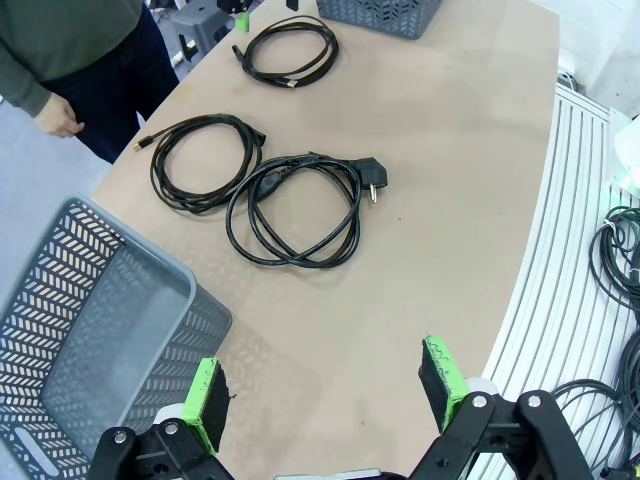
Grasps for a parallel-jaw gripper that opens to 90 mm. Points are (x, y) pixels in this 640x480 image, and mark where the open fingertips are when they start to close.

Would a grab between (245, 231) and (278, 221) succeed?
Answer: Yes

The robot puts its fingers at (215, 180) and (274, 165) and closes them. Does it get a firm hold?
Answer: No

